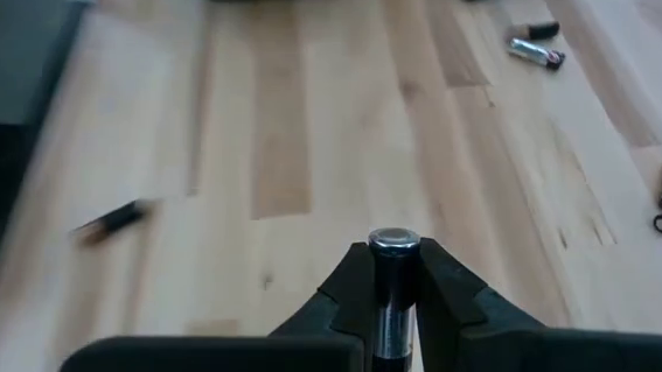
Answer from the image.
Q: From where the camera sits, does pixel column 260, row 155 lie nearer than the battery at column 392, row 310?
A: No
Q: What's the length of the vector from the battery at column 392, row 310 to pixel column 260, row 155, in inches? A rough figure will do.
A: About 10 inches
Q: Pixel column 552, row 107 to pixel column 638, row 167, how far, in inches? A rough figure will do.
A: About 3 inches
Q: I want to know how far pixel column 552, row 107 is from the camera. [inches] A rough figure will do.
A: About 13 inches
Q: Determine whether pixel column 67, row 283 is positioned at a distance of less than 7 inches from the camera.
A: No
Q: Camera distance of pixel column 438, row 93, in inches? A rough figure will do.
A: About 14 inches
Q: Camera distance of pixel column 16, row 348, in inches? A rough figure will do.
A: About 10 inches
